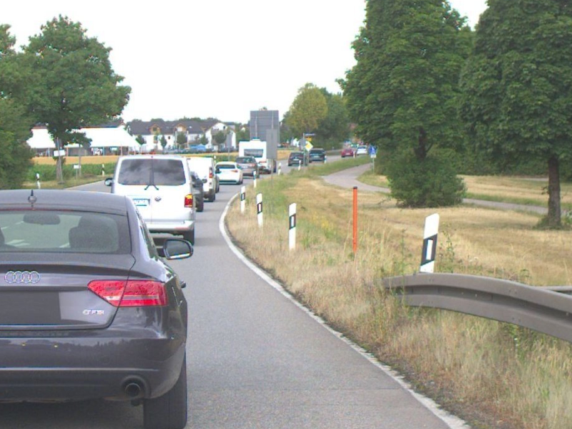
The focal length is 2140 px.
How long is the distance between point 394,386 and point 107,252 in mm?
4088

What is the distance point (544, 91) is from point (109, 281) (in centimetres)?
5711

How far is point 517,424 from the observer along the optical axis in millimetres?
12631

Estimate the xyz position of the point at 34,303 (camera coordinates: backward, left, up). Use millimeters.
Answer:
(-11170, 1315, -465)

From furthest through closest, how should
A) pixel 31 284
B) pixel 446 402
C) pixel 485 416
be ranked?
pixel 446 402 → pixel 485 416 → pixel 31 284

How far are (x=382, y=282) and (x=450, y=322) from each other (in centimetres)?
625

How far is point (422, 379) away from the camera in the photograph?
15.6 meters

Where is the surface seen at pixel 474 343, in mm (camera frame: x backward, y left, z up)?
(-15396, -1346, -916)

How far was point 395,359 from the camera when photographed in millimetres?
17538

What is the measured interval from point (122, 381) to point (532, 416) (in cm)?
280

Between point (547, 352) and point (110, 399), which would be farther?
point (547, 352)

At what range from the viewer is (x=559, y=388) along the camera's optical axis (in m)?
13.2

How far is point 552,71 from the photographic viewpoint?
222ft

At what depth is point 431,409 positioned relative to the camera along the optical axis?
1379 cm

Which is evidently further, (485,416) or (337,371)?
(337,371)

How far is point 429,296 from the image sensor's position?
20.8 metres

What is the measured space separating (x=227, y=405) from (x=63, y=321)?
9.88ft

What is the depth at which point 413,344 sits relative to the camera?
58.9 feet

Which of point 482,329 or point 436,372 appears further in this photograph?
point 482,329

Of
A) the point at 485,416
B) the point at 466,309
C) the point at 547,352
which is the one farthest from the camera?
the point at 466,309

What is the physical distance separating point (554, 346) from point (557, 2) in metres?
54.0

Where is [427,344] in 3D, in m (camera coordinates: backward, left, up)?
(-17.59, -1.15, -1.06)

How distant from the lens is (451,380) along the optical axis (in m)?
15.0
